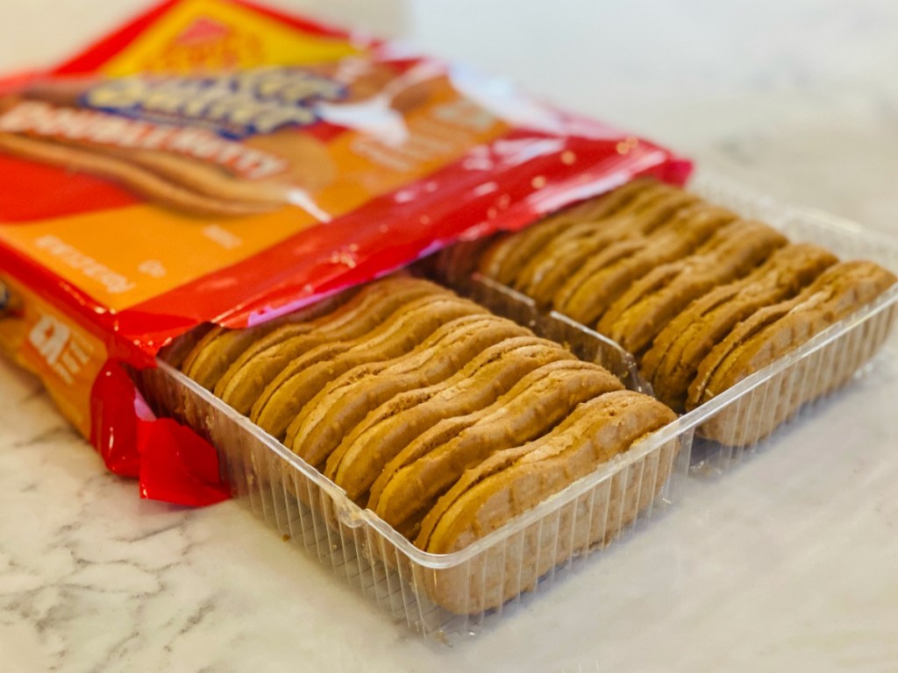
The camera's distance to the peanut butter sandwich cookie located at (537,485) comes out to 13 in.
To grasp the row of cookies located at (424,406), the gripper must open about 2 in.
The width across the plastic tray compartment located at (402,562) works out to 3 in.
